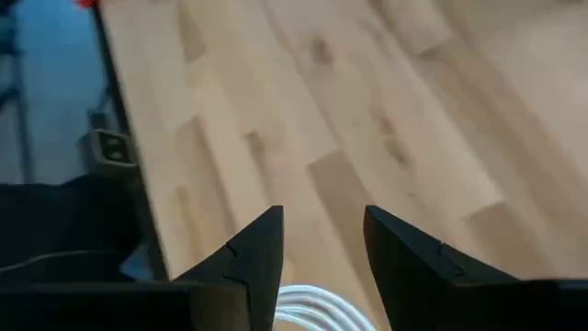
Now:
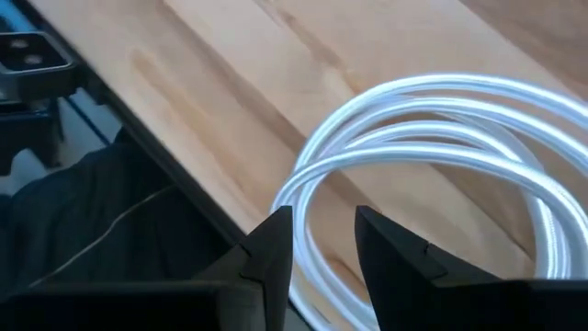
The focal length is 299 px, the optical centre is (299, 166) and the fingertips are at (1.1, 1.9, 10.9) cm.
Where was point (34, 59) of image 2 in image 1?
[116, 155]
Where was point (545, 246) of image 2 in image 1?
out of view
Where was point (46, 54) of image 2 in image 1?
[123, 153]
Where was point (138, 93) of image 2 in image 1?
[169, 219]
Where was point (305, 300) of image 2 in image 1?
out of view
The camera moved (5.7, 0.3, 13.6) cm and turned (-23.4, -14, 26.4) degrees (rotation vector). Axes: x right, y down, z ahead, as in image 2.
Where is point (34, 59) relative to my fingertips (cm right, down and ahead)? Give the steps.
Same point in image 1: (116, 155)
Lens distortion: small
Without the rotation = (116, 155) rotated by (23.4, 14, -26.4) degrees = (184, 102)
Disparity in x = 184 − 34 = 150 px
Pixels from centre = 184 − 299 = -115 px
Depth = (focal length × move right − pixels from centre × move ahead) / disparity = (299 × 5.7 − (-115) × 13.6) / 150 = (1704.3 − (-1564)) / 150 = 3268.3 / 150 = 21.8 cm
Right of the camera ≈ -19.6 cm
Down from the camera ≈ -7.9 cm
Offset = (right, down, depth) − fingertips = (-19.6, -7.9, 21.8) − (1.1, 1.9, 10.9) = (-20.7, -9.8, 10.9) cm
Between the fingers? no
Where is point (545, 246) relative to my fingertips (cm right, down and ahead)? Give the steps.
Same point in image 1: out of view, so can't triangulate
Depth ≈ 11.0 cm
Right of the camera ≈ 9.2 cm
Down from the camera ≈ 3.0 cm
Offset = (right, down, depth) − fingertips = (9.2, 3.0, 11.0) − (1.1, 1.9, 10.9) = (8.1, 1.1, 0.1) cm
Between the fingers? no
